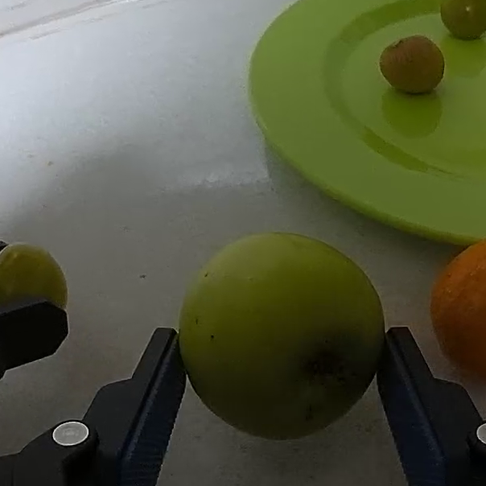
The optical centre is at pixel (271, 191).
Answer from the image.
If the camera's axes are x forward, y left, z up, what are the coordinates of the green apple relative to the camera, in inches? (3.8, 0.0, -1.0)
